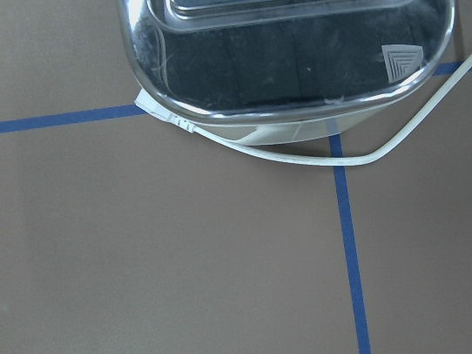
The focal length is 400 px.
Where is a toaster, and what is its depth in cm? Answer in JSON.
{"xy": [264, 39], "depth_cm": 17.6}
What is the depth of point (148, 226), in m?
0.357
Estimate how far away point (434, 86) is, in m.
0.362
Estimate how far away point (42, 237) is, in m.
0.357
